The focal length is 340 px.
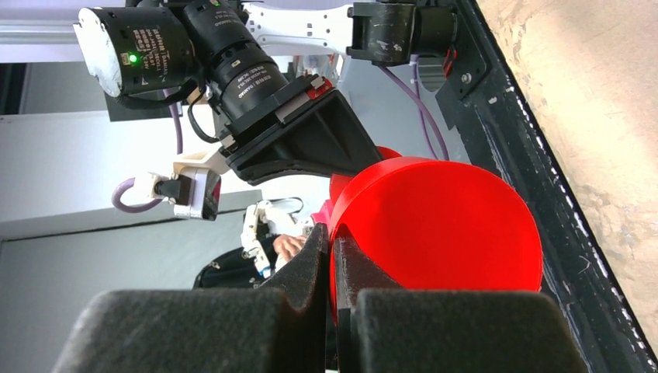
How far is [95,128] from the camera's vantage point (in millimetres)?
2585

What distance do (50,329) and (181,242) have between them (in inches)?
38.23

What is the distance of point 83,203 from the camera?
7.742 ft

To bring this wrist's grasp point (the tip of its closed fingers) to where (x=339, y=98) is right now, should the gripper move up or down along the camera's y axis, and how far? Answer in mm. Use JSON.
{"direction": "up", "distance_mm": 88}

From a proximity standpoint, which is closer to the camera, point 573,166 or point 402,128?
point 573,166

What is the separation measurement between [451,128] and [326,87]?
12.21 inches

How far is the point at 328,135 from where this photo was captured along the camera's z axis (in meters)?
0.262

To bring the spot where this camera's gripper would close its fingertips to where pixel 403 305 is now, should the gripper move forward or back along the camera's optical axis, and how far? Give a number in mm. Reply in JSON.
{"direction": "back", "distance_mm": 116}

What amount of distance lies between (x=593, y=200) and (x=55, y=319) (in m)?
3.027

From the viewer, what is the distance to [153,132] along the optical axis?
2.663 meters

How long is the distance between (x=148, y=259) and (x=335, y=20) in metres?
2.645

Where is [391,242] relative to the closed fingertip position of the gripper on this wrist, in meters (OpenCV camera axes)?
(0.027, 0.008, 0.004)

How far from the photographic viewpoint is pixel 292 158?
0.842ft

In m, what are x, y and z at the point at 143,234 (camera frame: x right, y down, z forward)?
(-1.493, 0.330, 2.610)

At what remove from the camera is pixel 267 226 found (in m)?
1.278

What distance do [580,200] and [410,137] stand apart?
1.127 feet

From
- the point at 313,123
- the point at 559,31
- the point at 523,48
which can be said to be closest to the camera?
the point at 313,123

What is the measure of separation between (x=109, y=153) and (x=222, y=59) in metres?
2.810

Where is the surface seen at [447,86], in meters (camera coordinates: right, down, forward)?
(0.168, -0.158, 0.503)

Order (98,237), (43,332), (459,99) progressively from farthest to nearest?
(98,237) → (43,332) → (459,99)

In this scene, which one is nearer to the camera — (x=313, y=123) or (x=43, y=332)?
(x=313, y=123)

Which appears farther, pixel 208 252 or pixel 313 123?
pixel 208 252

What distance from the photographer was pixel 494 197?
0.429 ft

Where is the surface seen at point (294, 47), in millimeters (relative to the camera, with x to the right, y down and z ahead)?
(-59, -208, 482)

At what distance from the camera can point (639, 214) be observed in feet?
0.937

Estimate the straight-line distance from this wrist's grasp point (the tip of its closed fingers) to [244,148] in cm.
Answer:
12.1

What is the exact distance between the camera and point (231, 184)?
2.666 meters
